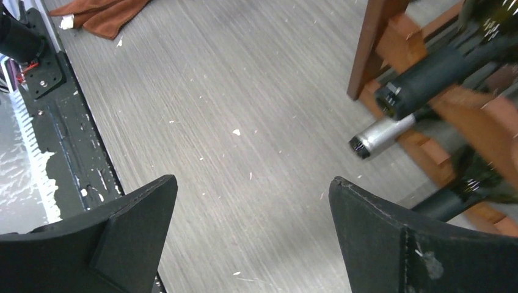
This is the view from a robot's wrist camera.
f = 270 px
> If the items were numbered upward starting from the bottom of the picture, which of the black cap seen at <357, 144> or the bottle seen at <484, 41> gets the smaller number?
the black cap
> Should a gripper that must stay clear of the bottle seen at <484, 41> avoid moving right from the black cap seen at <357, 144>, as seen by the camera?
yes
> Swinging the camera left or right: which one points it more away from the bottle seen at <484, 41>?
left
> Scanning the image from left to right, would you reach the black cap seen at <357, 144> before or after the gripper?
after
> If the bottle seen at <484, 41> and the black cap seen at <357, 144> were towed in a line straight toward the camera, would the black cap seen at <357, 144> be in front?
no
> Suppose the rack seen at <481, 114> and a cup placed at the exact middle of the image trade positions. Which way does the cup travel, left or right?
right
